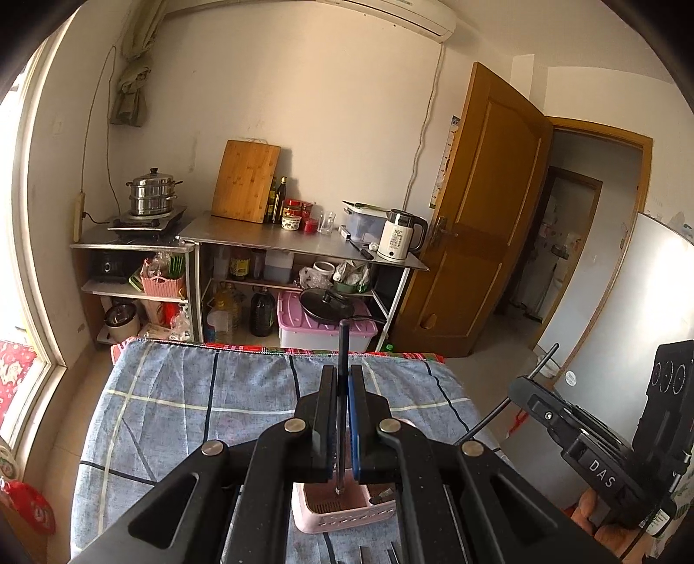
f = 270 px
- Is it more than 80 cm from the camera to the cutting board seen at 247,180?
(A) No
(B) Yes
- B
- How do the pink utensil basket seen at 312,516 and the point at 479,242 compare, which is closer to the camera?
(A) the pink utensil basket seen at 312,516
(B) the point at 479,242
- A
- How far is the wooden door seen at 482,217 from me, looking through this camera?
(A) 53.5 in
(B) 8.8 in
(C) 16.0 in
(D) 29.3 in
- A
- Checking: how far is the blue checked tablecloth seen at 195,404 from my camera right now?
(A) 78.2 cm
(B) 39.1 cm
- B
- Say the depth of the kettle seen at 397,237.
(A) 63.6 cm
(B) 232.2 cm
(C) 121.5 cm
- C
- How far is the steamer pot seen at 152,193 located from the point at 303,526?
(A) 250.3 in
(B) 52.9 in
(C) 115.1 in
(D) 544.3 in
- B
